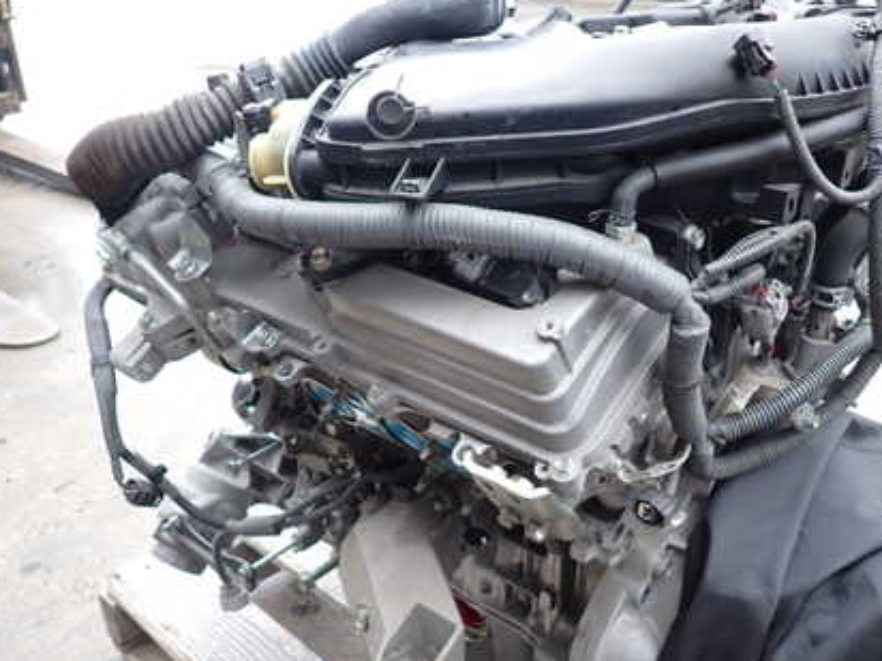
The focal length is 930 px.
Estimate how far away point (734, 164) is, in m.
0.779
